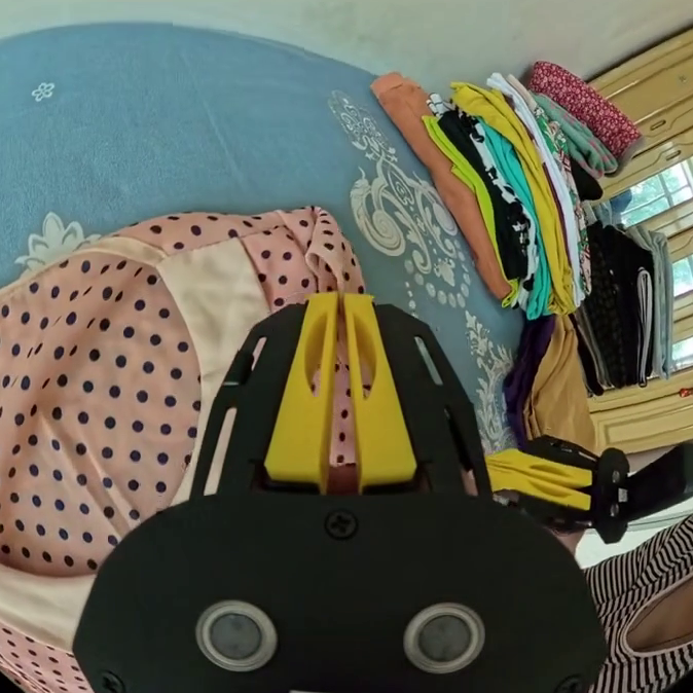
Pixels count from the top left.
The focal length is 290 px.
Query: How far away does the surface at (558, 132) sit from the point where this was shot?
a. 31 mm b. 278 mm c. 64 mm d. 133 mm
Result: b.
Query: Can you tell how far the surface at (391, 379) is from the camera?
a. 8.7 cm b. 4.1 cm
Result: a.
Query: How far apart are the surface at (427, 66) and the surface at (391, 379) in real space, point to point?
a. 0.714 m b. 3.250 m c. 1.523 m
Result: a.
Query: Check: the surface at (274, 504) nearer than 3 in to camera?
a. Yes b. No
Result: a.
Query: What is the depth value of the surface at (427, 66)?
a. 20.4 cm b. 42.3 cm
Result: b.
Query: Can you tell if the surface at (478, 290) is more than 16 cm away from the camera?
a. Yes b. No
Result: a.
